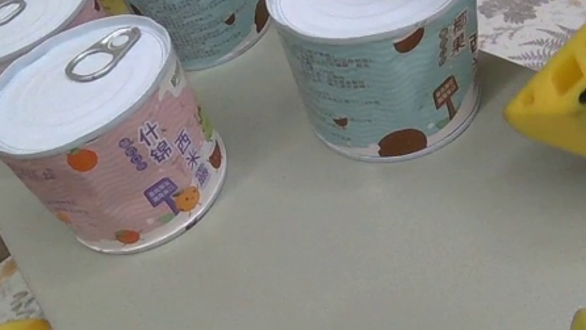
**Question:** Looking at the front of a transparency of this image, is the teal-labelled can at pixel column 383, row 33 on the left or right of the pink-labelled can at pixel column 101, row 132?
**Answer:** Right

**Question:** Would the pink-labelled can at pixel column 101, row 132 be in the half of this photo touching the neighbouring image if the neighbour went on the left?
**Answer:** Yes

